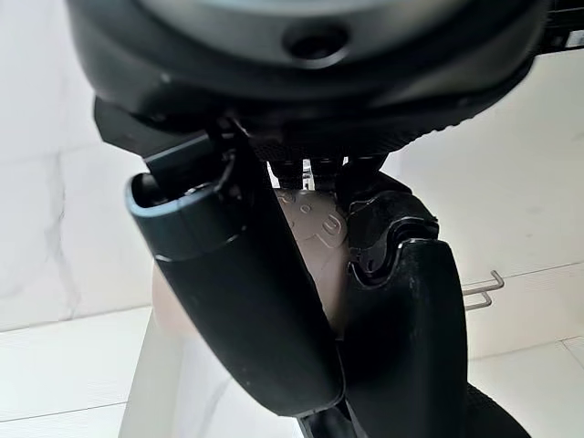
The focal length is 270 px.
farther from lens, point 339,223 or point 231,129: Point 339,223
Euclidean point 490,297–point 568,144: 328 mm
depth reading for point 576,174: 377 mm
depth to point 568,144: 344 mm
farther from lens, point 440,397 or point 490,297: Point 490,297
